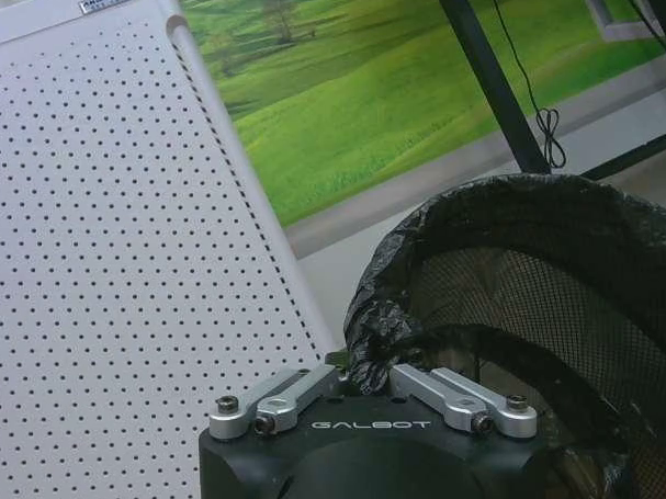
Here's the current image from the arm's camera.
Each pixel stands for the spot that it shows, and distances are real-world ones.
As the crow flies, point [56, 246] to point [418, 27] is ninety-nine centimetres.
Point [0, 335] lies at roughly forty-five centimetres from the camera.
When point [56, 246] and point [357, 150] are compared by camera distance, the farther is point [357, 150].
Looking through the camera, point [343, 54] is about one hundred eight centimetres away.
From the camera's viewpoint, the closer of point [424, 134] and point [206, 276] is point [206, 276].
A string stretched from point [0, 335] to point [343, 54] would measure ninety-three centimetres.
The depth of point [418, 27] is one hundred ten centimetres.
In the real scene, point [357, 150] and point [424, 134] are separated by seventeen centimetres, point to point.
